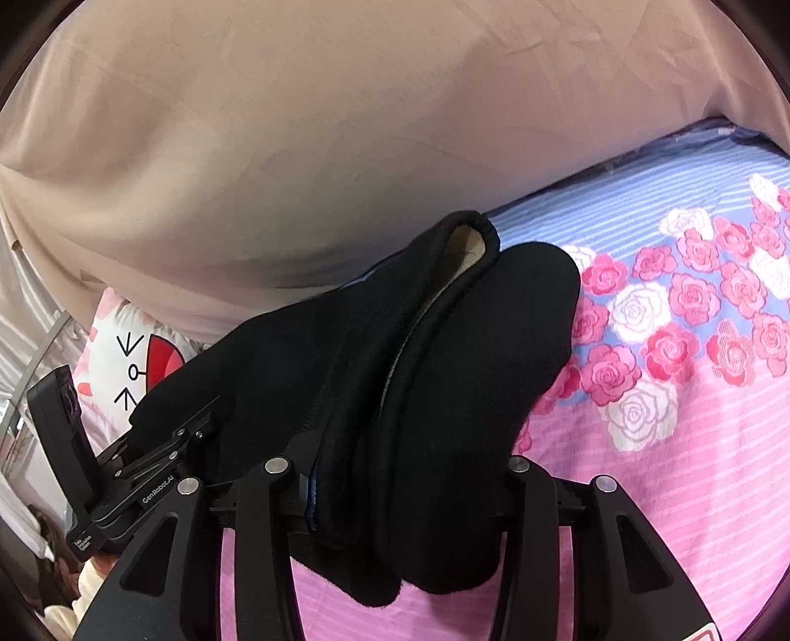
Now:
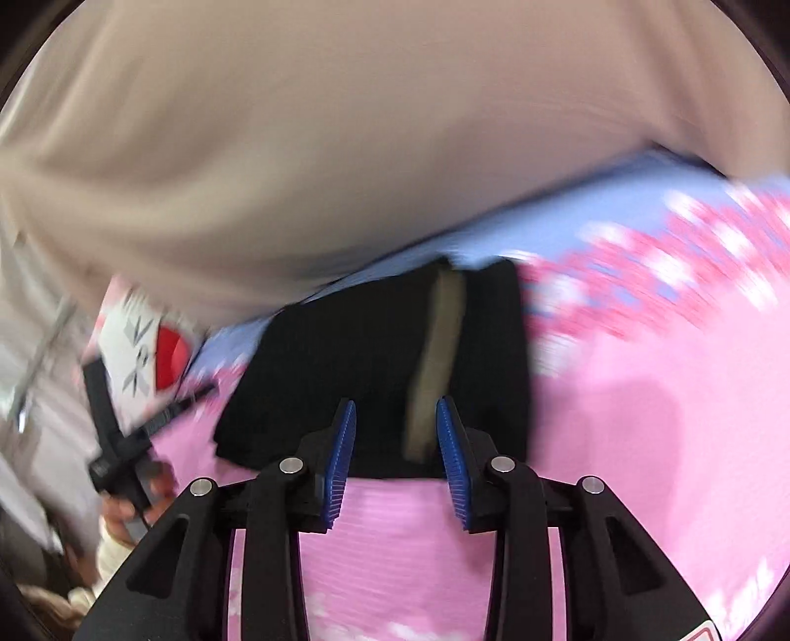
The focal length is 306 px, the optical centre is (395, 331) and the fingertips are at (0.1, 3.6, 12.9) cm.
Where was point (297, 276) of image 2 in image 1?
[284, 285]
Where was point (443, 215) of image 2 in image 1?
[465, 195]
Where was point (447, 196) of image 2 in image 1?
[466, 168]
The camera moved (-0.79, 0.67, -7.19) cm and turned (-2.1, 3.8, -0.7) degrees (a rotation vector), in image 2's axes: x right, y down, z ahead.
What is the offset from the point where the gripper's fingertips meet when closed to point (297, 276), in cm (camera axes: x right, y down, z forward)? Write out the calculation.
Same point in image 1: (284, 285)
Lens distortion: small
Without the rotation = (284, 285) rotated by (2.1, -3.8, 0.7) degrees = (260, 271)
Shift in x = 260 − 297 = -37 px
Pixels from centre = 260 − 395 = -135 px
Depth = (focal length × move right − pixels from centre × move ahead) / shift = (306 × (-0.79) − (-135) × (-7.19)) / (-37) = (-241.74 − 970.65) / (-37) = -1212.39 / (-37) = 32.8 cm
Right of the camera ≈ -11.1 cm
Down from the camera ≈ -6.1 cm
Offset = (right, down, depth) − fingertips = (-11.1, -6.1, 32.8) − (0.1, 3.6, 12.9) = (-11.2, -9.7, 19.9) cm
Between the fingers? no
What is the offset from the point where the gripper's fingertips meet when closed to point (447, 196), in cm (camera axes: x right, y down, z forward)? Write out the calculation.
Same point in image 1: (466, 168)
Lens distortion: too large to triangulate
Depth by eye ≈ 23.7 cm
Right of the camera ≈ 4.3 cm
Down from the camera ≈ -11.3 cm
Offset = (right, down, depth) − fingertips = (4.3, -11.3, 23.7) − (0.1, 3.6, 12.9) = (4.2, -14.9, 10.8) cm
Between the fingers? no
